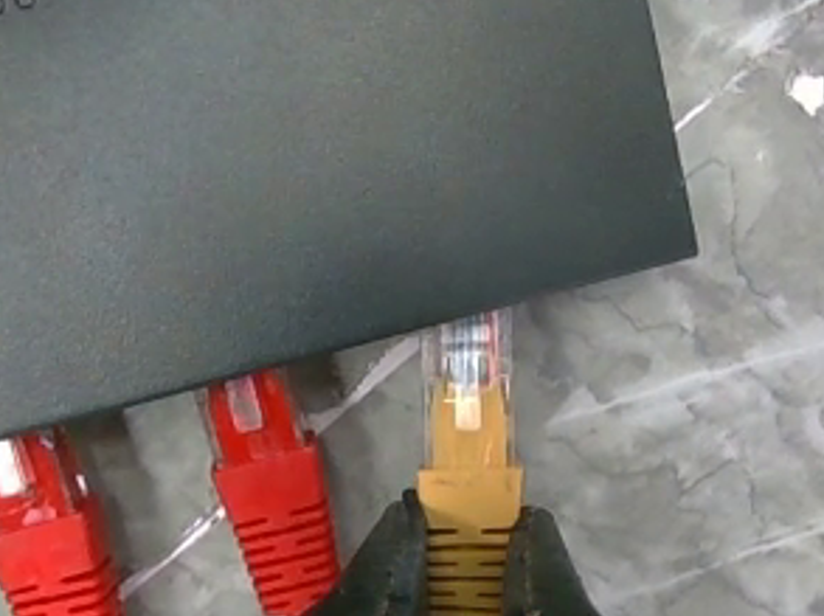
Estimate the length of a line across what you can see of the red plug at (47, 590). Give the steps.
Real size ≈ 1.3 cm
Opposite edges: (9, 601), (114, 572)
Apparent size = √((114 − 9)² + (601 − 572)²) = 109 px
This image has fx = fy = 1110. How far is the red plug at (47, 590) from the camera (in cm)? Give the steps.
Depth = focal length × real size / apparent size = 1110 × 1.3 / 109 = 13.2 cm
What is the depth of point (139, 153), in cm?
12.1
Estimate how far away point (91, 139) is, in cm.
12.0
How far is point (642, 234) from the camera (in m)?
0.132
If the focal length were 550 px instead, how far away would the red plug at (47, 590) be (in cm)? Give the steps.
Depth = focal length × real size / apparent size = 550 × 1.3 / 109 = 6.6 cm
